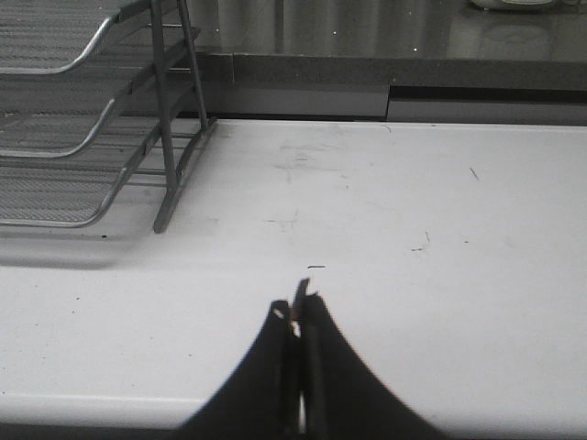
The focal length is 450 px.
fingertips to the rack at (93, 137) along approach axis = 24.4 cm
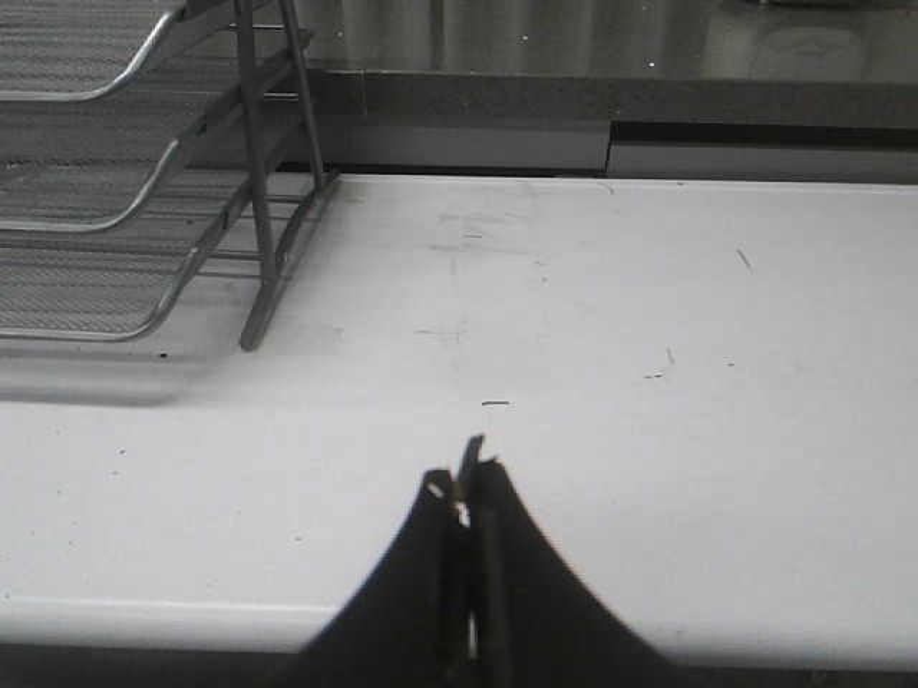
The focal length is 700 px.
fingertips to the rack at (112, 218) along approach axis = 23.9 cm
